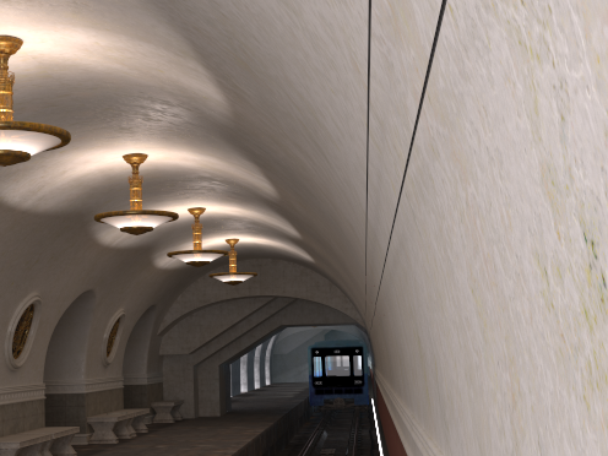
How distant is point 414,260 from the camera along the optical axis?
11.2ft

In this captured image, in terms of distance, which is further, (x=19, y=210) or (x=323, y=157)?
(x=19, y=210)

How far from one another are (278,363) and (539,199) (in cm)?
6379

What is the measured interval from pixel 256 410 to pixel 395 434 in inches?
873

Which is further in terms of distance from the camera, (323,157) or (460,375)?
(323,157)

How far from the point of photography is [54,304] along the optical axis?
17.5 m

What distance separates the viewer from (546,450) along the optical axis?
1.44m

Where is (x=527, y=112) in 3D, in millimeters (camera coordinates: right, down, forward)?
(225, -117, 1130)

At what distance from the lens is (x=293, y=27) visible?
153 inches

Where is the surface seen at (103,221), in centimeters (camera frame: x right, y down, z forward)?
(-237, -8, 1273)

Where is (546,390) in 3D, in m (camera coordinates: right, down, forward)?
(0.30, 0.20, 1.38)

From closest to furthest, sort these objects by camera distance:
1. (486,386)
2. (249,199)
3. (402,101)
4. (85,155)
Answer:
(486,386) → (402,101) → (85,155) → (249,199)

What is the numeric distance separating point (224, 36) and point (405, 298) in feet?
6.57

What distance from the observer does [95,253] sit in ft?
58.2

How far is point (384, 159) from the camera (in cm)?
329

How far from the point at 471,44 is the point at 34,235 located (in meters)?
13.8

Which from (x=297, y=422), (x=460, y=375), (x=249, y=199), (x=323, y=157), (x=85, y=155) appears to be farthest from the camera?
(x=297, y=422)

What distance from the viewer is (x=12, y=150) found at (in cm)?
785

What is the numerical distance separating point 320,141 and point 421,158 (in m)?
3.57

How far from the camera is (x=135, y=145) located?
12285 millimetres

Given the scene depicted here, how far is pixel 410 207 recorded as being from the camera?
2961 mm

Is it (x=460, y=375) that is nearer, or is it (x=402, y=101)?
(x=402, y=101)

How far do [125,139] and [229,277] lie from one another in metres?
10.3
